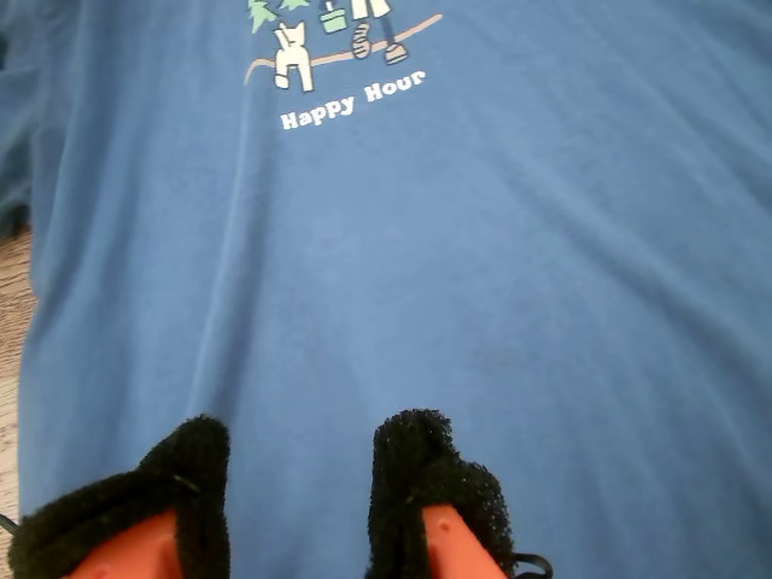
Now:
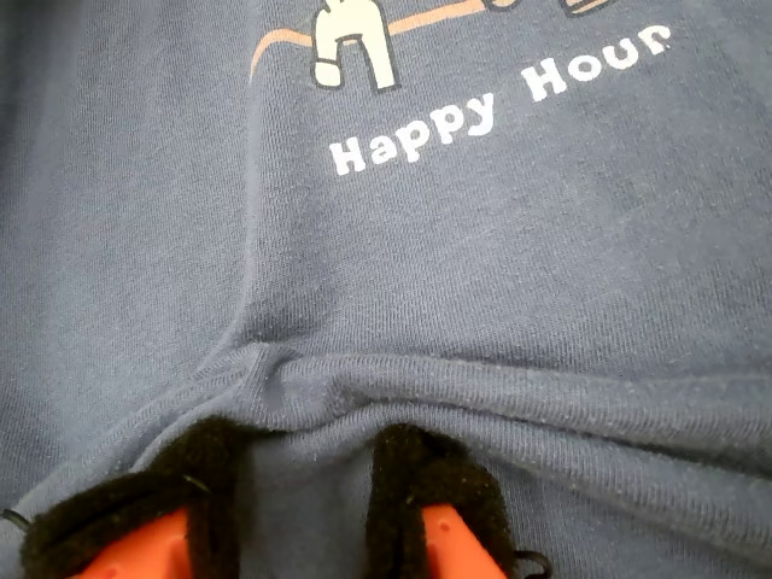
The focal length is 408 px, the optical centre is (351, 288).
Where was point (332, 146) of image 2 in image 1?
[282, 116]
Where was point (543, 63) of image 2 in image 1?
[373, 85]
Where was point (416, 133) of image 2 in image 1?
[320, 112]
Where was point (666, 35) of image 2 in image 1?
[422, 76]
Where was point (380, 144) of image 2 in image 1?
[304, 116]
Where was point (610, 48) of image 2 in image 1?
[400, 80]
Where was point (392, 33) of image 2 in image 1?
[312, 65]
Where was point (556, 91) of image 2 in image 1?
[377, 98]
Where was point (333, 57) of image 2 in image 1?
[284, 73]
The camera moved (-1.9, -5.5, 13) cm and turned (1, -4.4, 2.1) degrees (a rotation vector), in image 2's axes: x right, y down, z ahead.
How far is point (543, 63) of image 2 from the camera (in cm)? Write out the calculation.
In image 1: (373, 85)
Lens distortion: small
Corrected for the turn = (373, 85) rotated by (-1, 4.4, -2.1) degrees = (397, 91)
Parallax in x = 397 − 543 = -146 px
Pixels from centre = 397 − 351 = 46 px
Depth = (focal length × move right − pixels from centre × move ahead) ÷ parallax = (408 × (-1.9) − 46 × 13) ÷ (-146) = (-775.2 − 598) ÷ (-146) = -1373.2 ÷ (-146) = 9.4 cm
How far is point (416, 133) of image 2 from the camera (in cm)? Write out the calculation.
In image 1: (320, 112)
Lens distortion: small
Corrected for the turn = (320, 112) rotated by (-1, 4.4, -2.1) degrees = (345, 122)
Parallax in x = 345 − 416 = -71 px
Pixels from centre = 345 − 351 = -6 px
Depth = (focal length × move right − pixels from centre × move ahead) ÷ parallax = (408 × (-1.9) − (-6) × 13) ÷ (-71) = (-775.2 − (-78)) ÷ (-71) = -697.2 ÷ (-71) = 9.8 cm
